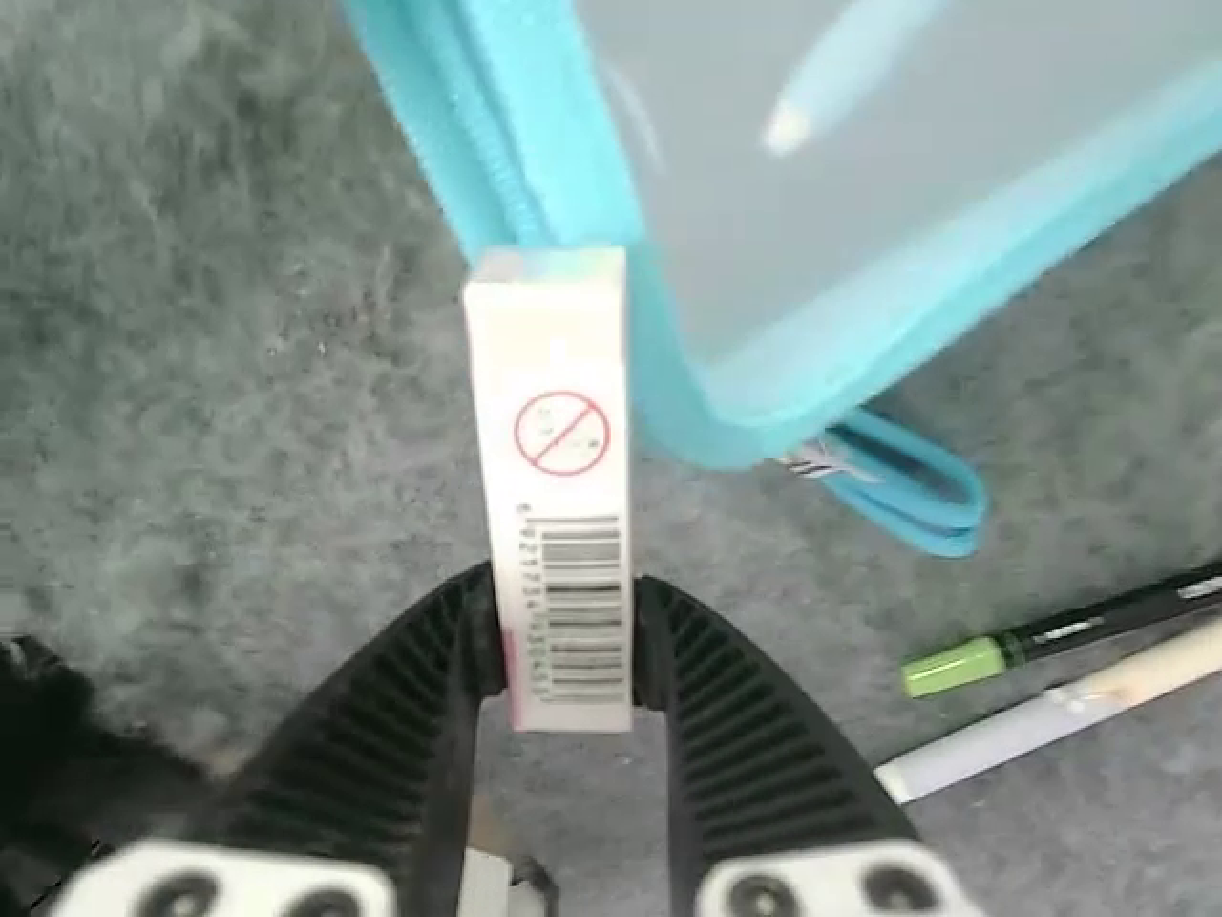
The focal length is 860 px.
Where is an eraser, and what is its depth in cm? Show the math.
Position in the image: (550, 383)
Edges: (484, 492), (629, 489)
Span in pixels = √((629 − 484)² + (492 − 489)²) = 145 px
Physical span ≈ 1.8 cm
Distance = focal length × physical span / span in pixels = 860 × 1.8 / 145 = 10.7 cm
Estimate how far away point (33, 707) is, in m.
0.227
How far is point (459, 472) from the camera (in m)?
0.220
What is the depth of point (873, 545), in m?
0.230
